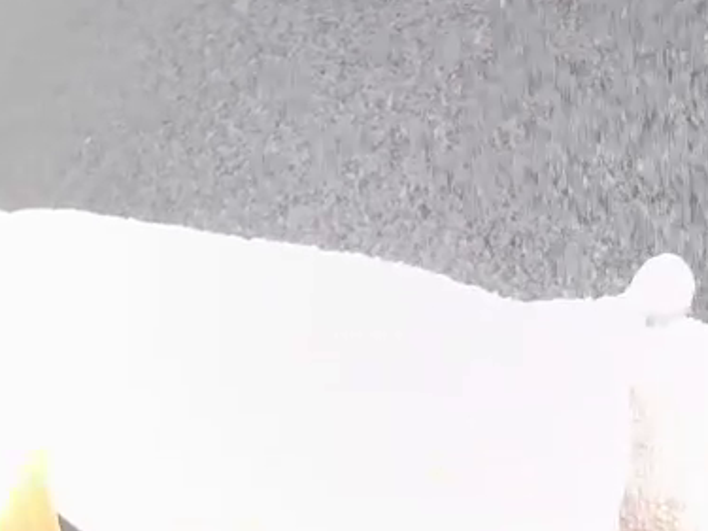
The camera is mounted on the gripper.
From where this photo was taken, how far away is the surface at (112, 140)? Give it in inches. 17.0 inches.
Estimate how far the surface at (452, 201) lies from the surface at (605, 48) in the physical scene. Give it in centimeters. 5.8 centimeters.
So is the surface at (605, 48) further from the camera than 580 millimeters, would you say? No.
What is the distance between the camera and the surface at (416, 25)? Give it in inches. 12.6 inches.
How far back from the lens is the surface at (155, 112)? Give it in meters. 0.415 meters.
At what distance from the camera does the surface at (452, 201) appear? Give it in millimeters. 278 millimeters.
